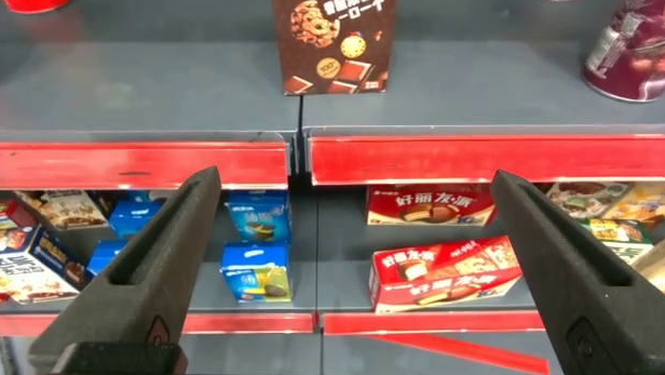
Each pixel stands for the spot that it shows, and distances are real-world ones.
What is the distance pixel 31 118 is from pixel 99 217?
0.45 m

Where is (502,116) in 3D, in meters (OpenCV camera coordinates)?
(0.145, -0.061, 0.301)

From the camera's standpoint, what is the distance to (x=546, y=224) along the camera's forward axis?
0.312 ft

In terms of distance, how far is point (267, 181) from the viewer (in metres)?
0.30

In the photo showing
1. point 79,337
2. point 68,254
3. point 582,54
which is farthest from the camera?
point 68,254

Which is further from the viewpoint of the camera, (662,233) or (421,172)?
(662,233)

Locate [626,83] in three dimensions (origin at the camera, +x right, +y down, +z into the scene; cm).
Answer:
(25.3, -8.9, 30.1)

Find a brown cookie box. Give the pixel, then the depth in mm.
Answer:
(335,39), 277 mm

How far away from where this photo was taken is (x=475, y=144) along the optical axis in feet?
0.95

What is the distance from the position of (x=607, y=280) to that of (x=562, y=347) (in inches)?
0.77

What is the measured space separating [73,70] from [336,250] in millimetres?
494

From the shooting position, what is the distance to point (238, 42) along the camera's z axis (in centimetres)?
37.5

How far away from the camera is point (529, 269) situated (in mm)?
101

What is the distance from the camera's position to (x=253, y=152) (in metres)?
0.29

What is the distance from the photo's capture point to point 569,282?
8.3 centimetres

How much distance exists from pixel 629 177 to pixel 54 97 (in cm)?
51.4

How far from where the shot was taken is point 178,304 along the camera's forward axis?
0.293 feet

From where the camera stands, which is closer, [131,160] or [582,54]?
[131,160]
